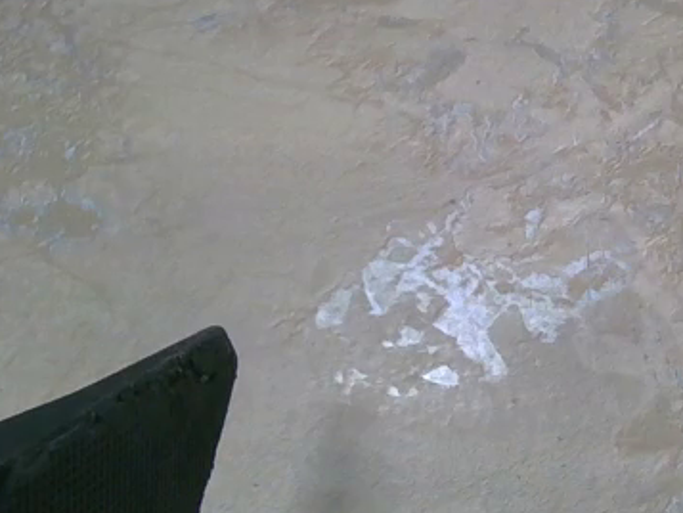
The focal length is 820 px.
what is distance between the spot at 284,29 and the spot at 561,408
I need it in centimetres. Round it. Just the number. 14
Estimate depth: the spot at 636,58. I need it in centimetres. Round it. Just the number. 23
How much distance separates the camera from the spot at 257,498, in centimetres? Round it. Just the number. 20
The spot at 561,408 is it farther from camera than the spot at 253,79? Yes or no? no
The spot at 375,385: more than 43 cm from the lens or not? Yes or no? no
